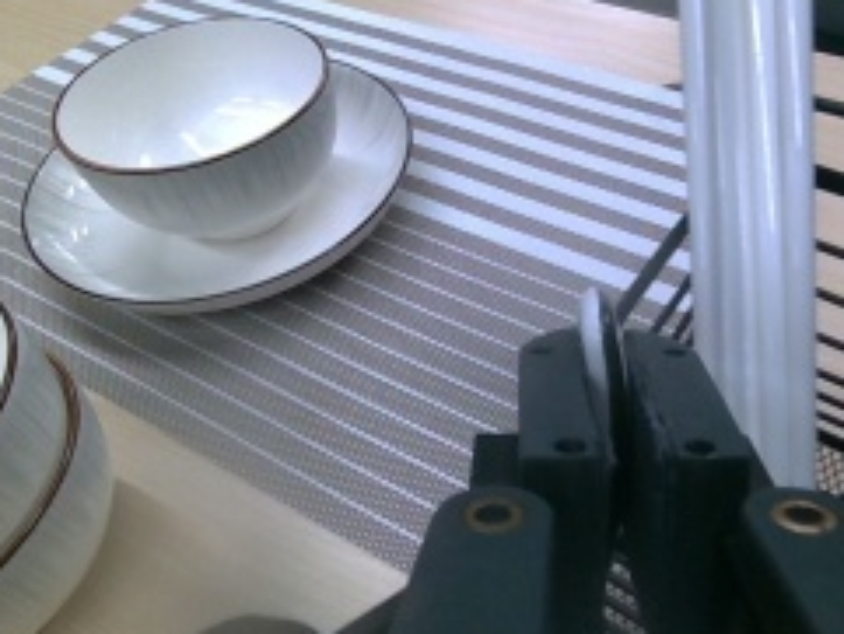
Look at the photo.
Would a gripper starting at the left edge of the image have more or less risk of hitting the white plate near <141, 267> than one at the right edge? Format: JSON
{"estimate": "more"}
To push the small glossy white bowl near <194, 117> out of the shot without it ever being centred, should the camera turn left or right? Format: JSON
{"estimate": "right"}
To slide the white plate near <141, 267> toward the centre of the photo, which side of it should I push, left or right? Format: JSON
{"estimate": "left"}
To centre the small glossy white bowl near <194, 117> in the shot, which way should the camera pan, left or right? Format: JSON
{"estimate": "left"}
